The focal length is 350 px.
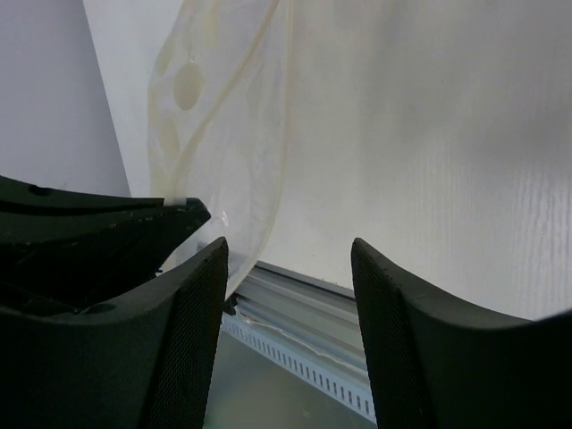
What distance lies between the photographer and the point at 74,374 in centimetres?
5.4

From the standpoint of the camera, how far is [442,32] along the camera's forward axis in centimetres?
22.6

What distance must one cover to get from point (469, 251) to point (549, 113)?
10.3 centimetres

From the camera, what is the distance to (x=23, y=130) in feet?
2.138

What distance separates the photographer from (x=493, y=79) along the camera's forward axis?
0.213m

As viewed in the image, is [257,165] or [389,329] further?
[257,165]

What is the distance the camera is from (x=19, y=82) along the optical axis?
64.2 centimetres

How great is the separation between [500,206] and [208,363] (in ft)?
0.680

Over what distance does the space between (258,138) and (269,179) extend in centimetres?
4.7

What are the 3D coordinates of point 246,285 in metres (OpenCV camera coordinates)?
(-0.062, 0.098, 0.497)

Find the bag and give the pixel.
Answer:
[223, 116]

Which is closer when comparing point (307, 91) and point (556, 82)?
point (556, 82)

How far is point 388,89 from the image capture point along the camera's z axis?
0.264 meters

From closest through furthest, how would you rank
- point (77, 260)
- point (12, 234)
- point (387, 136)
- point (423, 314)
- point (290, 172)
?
point (423, 314)
point (12, 234)
point (77, 260)
point (387, 136)
point (290, 172)

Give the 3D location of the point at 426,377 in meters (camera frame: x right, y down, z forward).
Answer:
(0.031, 0.036, 0.078)

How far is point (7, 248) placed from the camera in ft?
0.446

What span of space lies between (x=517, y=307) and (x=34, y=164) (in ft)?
2.609

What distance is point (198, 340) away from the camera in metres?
0.120
